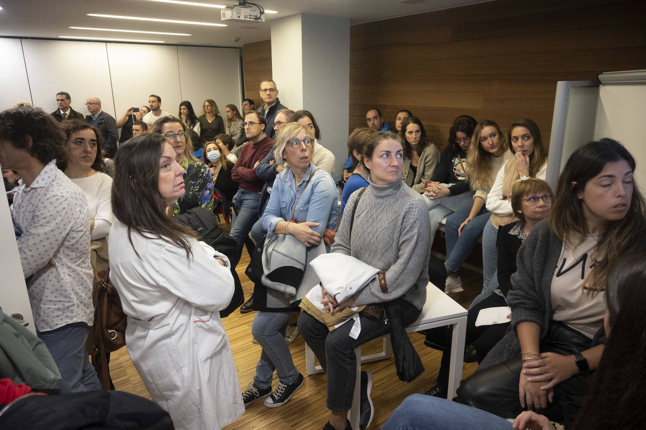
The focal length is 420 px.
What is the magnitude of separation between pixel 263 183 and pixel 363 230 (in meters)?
1.89

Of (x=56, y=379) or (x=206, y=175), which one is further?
(x=206, y=175)

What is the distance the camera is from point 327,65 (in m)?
5.40

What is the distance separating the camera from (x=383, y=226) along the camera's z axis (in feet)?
6.47

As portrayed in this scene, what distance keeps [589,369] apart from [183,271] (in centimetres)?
145

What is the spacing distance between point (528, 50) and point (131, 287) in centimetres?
398

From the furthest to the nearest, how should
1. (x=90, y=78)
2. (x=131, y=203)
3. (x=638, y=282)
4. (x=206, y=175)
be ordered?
1. (x=90, y=78)
2. (x=206, y=175)
3. (x=131, y=203)
4. (x=638, y=282)

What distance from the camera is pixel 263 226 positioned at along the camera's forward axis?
2.52 m

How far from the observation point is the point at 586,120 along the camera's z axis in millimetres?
2775

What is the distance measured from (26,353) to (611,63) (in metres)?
4.12

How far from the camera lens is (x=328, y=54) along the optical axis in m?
5.38

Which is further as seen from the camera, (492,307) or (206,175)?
(206,175)

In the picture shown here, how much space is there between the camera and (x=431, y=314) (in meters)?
2.03

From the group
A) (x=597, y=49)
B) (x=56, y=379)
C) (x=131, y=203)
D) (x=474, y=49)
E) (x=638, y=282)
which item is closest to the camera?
(x=638, y=282)

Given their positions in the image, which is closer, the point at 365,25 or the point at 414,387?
the point at 414,387

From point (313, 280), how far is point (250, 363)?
861 mm

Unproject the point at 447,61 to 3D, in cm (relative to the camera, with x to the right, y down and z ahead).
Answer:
(138, -171, 464)

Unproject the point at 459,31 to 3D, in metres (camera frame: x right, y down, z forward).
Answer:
(1.46, -1.97, 4.46)

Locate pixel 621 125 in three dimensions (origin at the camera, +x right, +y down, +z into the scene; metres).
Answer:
(1.83, -0.55, 2.56)

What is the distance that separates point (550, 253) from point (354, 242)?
2.88ft

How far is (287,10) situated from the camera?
15.8 feet

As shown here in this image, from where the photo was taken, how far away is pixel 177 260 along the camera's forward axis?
4.72 feet

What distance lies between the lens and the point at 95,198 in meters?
2.40
